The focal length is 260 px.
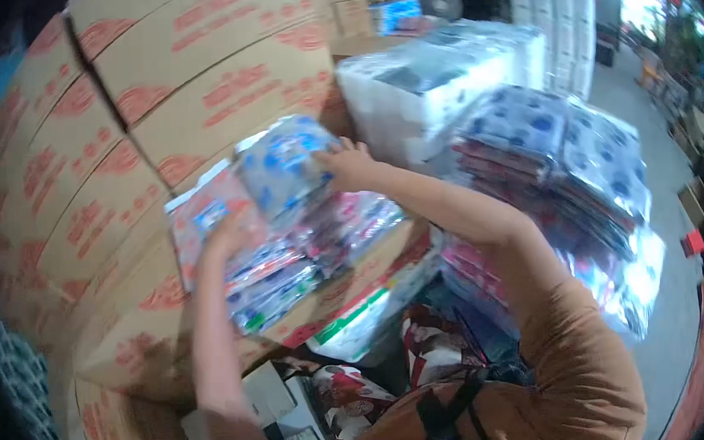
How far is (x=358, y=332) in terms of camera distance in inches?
26.39

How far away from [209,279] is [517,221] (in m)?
0.406

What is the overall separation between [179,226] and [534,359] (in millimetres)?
659

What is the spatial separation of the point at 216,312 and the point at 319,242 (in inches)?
10.04

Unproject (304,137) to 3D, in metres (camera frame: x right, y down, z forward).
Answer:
(-0.106, -0.183, 0.549)

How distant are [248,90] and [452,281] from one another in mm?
759

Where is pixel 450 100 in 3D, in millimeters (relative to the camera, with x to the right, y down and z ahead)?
(218, -267, 506)

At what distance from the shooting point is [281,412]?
0.559 meters

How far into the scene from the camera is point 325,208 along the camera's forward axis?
1.640 feet

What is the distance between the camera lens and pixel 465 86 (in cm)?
50.8

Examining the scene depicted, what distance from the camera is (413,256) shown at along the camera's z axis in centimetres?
65.4

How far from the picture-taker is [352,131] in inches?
32.32

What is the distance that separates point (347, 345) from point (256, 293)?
0.348 m

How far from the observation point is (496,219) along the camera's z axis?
27.1 centimetres

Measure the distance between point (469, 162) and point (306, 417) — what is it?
0.721 m

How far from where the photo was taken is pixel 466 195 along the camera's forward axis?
0.297m

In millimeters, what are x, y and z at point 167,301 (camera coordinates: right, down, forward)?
(-390, 172, 425)

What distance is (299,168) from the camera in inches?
19.39
